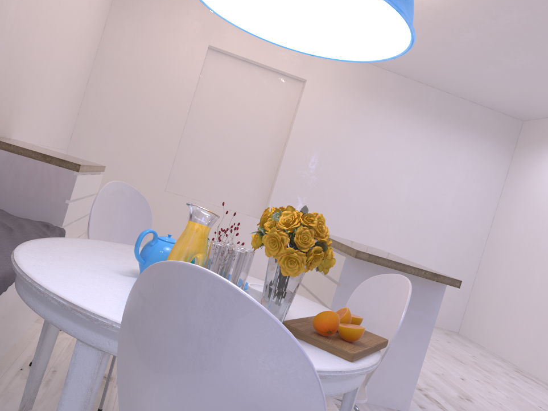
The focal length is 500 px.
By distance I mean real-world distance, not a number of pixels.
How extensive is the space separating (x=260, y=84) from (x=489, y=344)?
417 cm

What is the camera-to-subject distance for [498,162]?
21.9ft

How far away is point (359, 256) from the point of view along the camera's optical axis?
273 centimetres

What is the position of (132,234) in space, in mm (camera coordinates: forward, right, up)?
(2464, -694, -141)

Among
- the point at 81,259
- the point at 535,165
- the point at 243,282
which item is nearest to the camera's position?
the point at 243,282

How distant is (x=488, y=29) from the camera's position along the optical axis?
14.4ft

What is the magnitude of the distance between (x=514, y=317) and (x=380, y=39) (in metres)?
5.40

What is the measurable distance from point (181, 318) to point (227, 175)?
214 inches

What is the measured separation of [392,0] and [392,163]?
5510mm

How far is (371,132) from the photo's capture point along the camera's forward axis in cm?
630

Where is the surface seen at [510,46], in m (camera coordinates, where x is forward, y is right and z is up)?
(4.60, 2.14, 1.44)

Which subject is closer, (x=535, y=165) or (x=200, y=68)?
(x=200, y=68)

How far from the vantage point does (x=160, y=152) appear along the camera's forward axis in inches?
230

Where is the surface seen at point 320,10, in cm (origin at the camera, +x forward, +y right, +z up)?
(145, 13, 56)

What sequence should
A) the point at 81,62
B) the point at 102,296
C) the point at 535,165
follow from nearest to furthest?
the point at 102,296 → the point at 81,62 → the point at 535,165

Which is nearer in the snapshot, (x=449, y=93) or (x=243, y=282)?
(x=243, y=282)

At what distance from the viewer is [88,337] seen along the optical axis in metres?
1.09

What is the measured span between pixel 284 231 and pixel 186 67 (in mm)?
4899

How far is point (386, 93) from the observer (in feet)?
20.7

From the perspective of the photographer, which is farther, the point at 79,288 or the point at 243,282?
the point at 243,282

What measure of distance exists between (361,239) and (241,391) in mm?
5790

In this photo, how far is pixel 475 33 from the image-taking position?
4.55 m

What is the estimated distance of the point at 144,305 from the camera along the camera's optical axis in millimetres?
829
